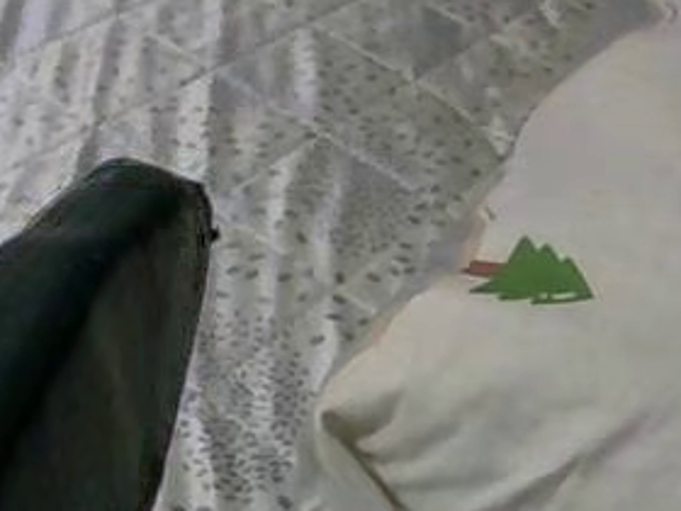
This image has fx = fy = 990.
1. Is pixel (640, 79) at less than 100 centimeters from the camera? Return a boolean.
True
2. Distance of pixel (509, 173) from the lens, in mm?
Approximately 483 millimeters.
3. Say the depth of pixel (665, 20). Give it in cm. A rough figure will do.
Around 52 centimeters.
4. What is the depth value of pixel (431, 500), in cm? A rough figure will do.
Pixel (431, 500) sits about 39 centimeters away.
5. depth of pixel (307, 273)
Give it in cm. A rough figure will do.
Roughly 56 centimeters from the viewpoint.
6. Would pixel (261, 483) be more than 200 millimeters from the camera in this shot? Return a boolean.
True
